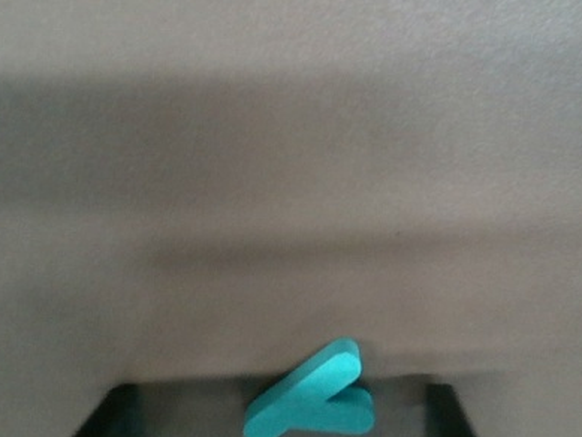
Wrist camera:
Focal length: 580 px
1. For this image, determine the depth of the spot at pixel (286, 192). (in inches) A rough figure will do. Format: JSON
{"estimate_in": 5}
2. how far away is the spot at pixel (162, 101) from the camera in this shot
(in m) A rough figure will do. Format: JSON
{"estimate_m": 0.13}
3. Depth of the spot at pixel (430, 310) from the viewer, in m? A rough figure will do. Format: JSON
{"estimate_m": 0.15}
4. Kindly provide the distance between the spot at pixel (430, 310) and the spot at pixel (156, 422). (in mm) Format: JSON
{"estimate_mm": 76}
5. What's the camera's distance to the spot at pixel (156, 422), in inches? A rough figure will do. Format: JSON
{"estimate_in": 6}
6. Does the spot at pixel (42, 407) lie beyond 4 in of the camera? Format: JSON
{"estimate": true}
